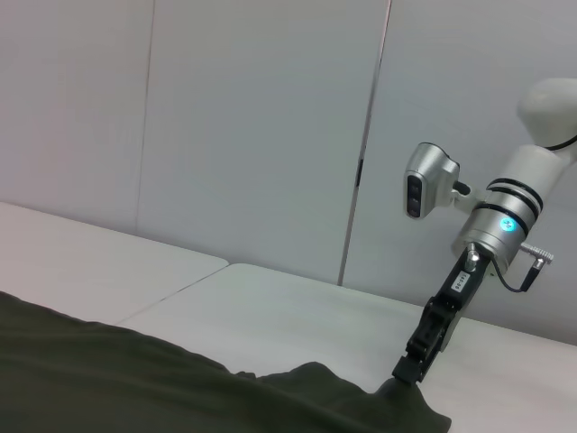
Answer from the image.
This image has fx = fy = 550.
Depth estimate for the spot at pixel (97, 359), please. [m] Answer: 0.516 m.
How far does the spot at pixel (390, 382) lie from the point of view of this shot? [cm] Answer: 52.6 cm.
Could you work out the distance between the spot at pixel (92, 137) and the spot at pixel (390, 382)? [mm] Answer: 661 mm.
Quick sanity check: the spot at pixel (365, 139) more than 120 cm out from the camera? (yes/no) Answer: No.
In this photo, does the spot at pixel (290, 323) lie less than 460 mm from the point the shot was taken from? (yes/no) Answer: No.
